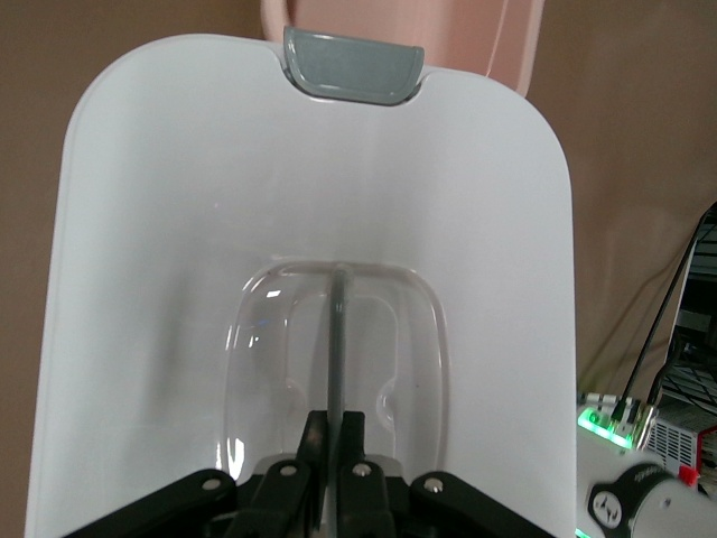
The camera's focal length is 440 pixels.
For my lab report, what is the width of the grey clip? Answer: Roughly 0.024 m.
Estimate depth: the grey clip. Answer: Estimated at 0.176 m.
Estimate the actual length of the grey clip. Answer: Probably 0.055 m.
